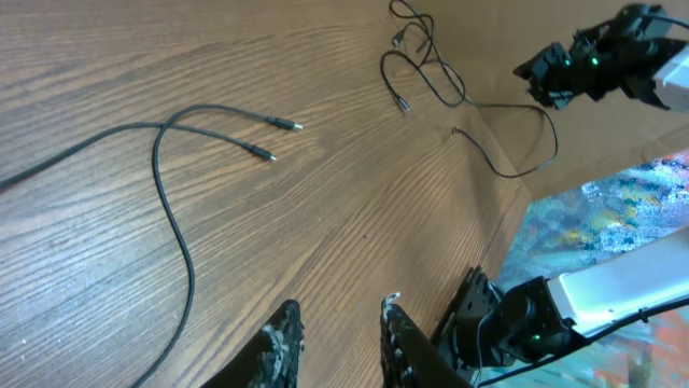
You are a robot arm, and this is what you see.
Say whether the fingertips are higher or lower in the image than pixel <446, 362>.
higher
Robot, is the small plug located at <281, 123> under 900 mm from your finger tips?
yes
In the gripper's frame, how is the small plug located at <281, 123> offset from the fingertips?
84 mm left / 46 mm down / 380 mm forward
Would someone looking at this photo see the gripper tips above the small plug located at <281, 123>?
no
